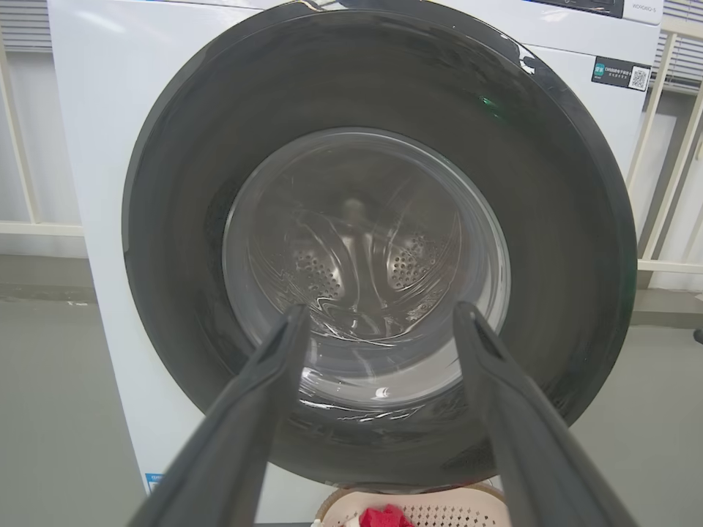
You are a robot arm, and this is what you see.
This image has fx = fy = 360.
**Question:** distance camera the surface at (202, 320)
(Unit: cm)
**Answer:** 42.5 centimeters.

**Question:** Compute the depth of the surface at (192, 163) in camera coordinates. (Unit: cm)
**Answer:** 35.7 centimeters.

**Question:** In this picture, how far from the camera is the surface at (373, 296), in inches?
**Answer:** 18.9 inches.

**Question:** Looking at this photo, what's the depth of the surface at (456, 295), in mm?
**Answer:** 452 millimeters.

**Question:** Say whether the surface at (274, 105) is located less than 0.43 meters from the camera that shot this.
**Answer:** Yes.

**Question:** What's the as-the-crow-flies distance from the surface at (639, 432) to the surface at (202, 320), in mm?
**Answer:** 1051 millimeters.

